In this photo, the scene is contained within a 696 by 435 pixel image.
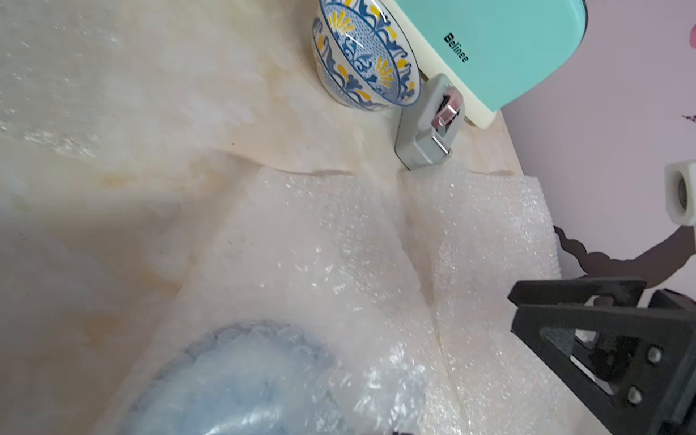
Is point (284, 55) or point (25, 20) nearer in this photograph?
point (25, 20)

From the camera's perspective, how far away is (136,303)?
0.193 meters

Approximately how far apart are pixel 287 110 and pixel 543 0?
307 mm

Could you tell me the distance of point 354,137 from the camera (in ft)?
1.211

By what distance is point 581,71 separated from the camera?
2.159 feet

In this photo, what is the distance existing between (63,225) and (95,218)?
0.013 m

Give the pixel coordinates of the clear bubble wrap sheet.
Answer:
(363, 286)

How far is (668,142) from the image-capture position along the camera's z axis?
1.867ft

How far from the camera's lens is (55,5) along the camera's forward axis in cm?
22.5

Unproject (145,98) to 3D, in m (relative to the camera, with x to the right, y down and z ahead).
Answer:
(-0.117, -0.064, 0.239)

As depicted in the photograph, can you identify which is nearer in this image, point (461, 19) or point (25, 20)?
point (25, 20)

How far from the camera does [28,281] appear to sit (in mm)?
169

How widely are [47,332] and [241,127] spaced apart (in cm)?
16.2

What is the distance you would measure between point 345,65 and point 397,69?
10.0cm

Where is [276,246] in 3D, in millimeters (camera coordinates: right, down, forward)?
(-47, 20, 260)

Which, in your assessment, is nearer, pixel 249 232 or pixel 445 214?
pixel 249 232

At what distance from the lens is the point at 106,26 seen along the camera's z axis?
24.0cm

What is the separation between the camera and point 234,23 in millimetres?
315
